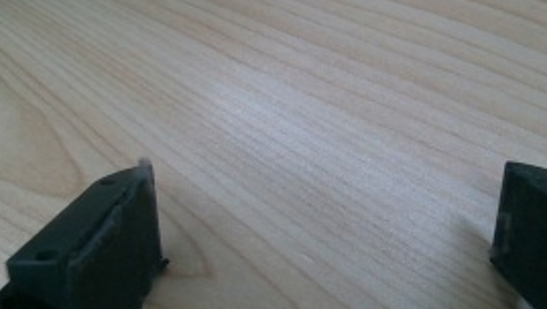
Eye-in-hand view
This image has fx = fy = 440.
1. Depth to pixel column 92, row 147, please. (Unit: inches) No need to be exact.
I'd estimate 5 inches.
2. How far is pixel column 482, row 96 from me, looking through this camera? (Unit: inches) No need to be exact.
About 6 inches from the camera.
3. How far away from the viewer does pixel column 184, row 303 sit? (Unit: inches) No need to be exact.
It's roughly 4 inches from the lens.
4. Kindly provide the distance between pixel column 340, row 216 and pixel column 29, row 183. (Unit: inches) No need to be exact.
The distance is about 4 inches.
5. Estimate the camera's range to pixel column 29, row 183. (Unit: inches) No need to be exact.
Around 5 inches.
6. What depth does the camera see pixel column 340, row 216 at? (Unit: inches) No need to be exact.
That's 5 inches.
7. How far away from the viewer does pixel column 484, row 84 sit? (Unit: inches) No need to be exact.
6 inches, roughly.
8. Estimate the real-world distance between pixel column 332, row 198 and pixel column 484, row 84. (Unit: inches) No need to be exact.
3 inches
